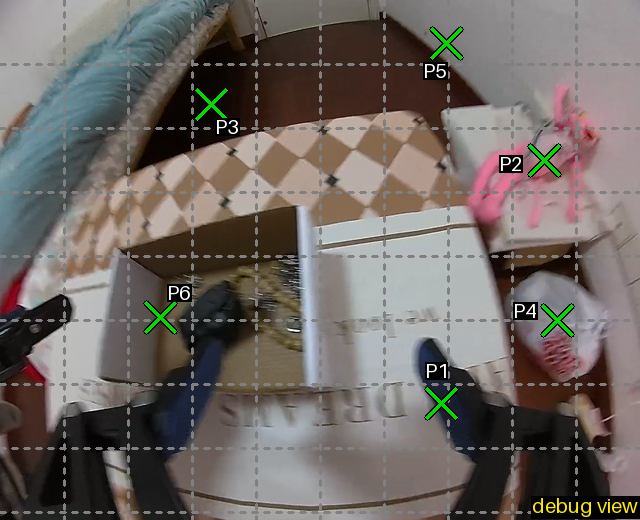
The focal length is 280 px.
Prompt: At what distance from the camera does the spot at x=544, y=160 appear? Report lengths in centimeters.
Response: 47.1

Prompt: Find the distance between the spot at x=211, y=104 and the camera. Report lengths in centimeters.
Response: 122.3

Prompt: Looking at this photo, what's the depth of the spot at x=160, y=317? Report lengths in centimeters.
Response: 24.8

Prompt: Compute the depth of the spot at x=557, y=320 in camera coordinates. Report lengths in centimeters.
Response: 42.8

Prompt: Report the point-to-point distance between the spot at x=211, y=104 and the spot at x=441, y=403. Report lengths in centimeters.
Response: 155.2

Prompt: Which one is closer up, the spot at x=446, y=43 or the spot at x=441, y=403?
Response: spot at x=441, y=403

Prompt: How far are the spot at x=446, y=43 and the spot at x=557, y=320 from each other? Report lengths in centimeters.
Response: 122.4

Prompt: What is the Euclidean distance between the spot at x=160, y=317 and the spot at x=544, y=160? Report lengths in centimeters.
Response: 78.1

